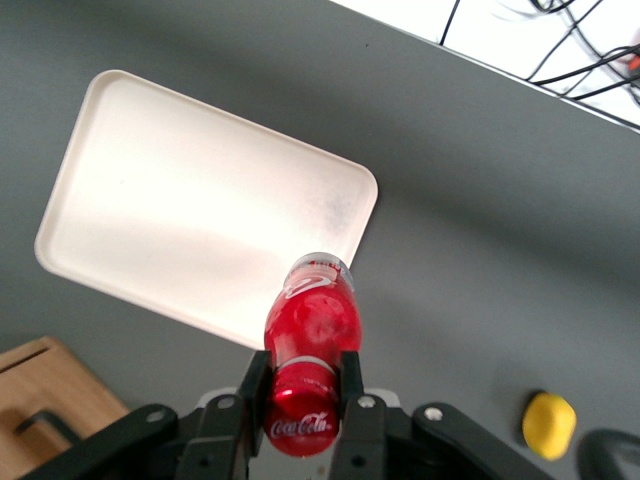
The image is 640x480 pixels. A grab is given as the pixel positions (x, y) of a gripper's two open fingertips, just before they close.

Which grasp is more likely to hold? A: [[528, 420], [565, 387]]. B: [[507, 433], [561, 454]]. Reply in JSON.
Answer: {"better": "B", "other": "slips"}

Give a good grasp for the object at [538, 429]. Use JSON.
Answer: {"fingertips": [[530, 450], [552, 389]]}

